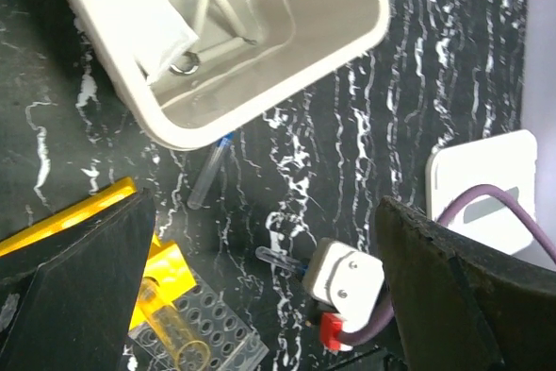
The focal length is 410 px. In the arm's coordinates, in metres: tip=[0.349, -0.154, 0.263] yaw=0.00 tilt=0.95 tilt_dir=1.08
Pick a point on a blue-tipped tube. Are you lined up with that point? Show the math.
Blue-tipped tube: at (204, 182)
Going straight down, the gripper lands at: (109, 150)
Gap right in the image: about 0.089 m
Gap up in the image: about -0.035 m
Image right, in the arm's axes = (cos(yaw), sin(yaw)) = (cos(0.00), sin(0.00)) = (1.000, 0.000)
Image up, in the arm's axes = (-sin(yaw), cos(yaw)) = (0.000, 1.000)
Move = gap right * image right + gap up * image up = 0.089 * (1.000, 0.000) + (-0.035) * (0.000, 1.000) = (0.089, -0.035) m
New position = tip + move = (0.349, -0.154) + (0.089, -0.035) = (0.438, -0.189) m
Length of the move = sqrt(0.089^2 + (-0.035)^2) = 0.096 m
Lined up (within 0.02 m)? 0.096 >= 0.02, so no
